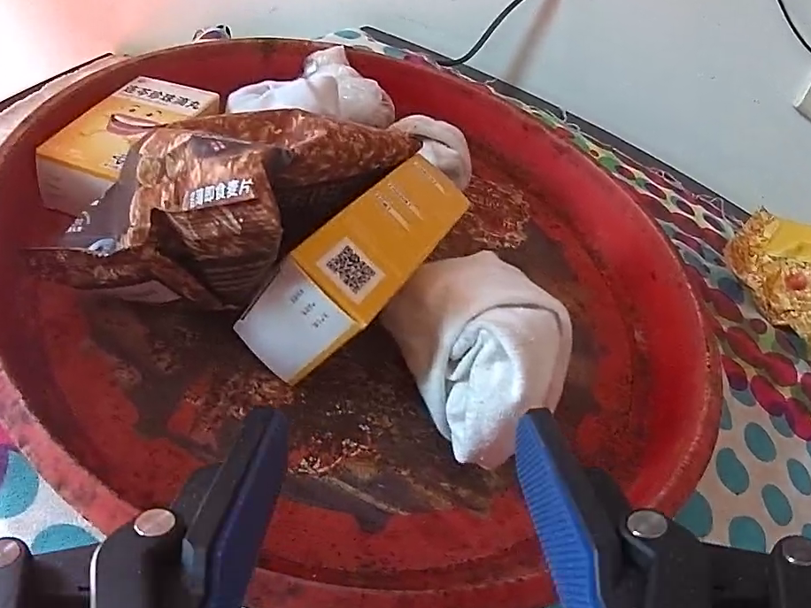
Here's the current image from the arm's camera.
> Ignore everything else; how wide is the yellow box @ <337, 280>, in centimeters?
Around 3.0 cm across.
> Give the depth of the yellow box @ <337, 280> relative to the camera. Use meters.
0.156 m from the camera.
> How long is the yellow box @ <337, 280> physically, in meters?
0.098 m, roughly.
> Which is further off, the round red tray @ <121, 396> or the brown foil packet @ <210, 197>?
The round red tray is deeper.
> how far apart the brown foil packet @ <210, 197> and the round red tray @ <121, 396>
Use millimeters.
I get 80 mm.
